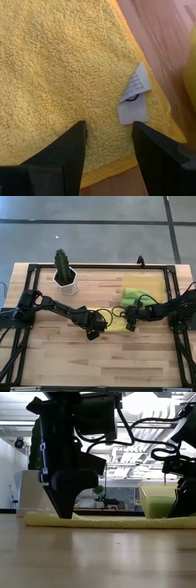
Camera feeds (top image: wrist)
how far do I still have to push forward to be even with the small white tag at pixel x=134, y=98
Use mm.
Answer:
8
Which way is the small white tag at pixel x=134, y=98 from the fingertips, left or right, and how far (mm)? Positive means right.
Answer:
+14
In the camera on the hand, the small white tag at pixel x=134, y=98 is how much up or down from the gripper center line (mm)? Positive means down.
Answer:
-17
